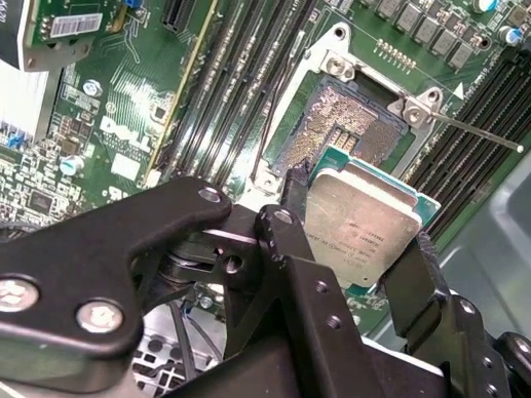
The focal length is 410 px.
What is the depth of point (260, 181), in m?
0.22
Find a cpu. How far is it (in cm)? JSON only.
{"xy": [354, 216], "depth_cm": 14.5}
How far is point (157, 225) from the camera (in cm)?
8.8
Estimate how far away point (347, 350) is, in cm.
7.5
